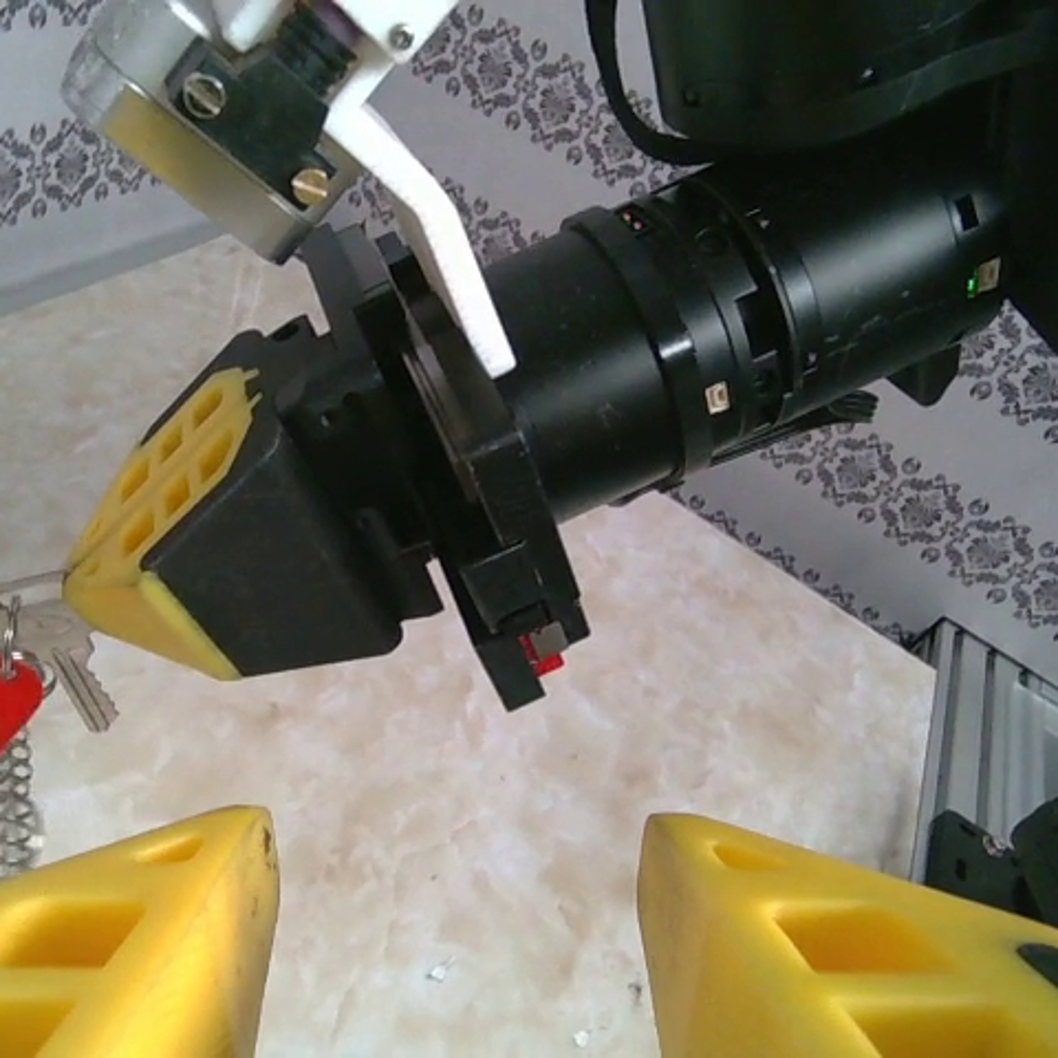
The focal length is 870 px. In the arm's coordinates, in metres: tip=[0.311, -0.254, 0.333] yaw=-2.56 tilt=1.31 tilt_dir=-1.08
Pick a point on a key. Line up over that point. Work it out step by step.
Key: at (78, 668)
Where the gripper would land: below the image
Error right in the image: about -0.062 m
Error up in the image: about 0.082 m
Image right, in the arm's axes = (cos(yaw), sin(yaw)) = (cos(-2.56), sin(-2.56)) = (-0.836, -0.549)
Image up, in the arm's axes = (-sin(yaw), cos(yaw)) = (0.549, -0.836)
Move = error right * image right + error up * image up = -0.062 * (-0.836, -0.549) + 0.082 * (0.549, -0.836) = (0.097, -0.035) m
Target = tip + move = (0.311, -0.254) + (0.097, -0.035) = (0.408, -0.289) m
Distance to move = sqrt(0.097^2 + (-0.035)^2) = 0.103 m
Lined up before the move (within 0.02 m)? 0.103 >= 0.02, so no
